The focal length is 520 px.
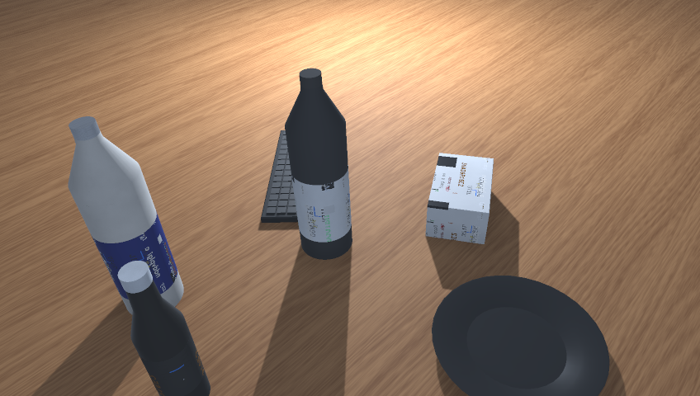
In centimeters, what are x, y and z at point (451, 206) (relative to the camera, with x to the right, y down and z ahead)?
(16.5, 1.4, 83.9)

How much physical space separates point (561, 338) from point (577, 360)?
1.54 inches

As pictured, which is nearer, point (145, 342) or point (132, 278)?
point (132, 278)

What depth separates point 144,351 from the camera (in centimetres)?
56.8

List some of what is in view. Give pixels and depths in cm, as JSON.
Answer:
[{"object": "plate", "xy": [518, 340], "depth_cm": 71.1}, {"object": "box", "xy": [460, 198], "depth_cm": 85.4}, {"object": "bottle", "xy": [120, 210], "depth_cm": 65.2}]

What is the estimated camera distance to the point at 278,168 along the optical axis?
103.5cm

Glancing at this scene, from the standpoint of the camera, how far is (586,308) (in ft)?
2.468

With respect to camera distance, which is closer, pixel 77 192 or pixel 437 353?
pixel 77 192

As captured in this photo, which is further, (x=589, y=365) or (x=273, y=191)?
(x=273, y=191)

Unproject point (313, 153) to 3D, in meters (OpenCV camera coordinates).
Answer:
(-0.051, -0.062, 0.723)

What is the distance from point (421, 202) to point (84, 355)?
59.6 cm

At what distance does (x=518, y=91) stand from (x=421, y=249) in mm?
622

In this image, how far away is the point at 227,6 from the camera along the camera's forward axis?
188.5 cm

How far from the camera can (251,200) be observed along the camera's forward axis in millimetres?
987

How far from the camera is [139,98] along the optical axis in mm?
1339

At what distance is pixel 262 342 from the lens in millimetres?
731

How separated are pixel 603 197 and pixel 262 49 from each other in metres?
1.051

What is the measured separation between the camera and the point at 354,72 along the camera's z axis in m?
1.405
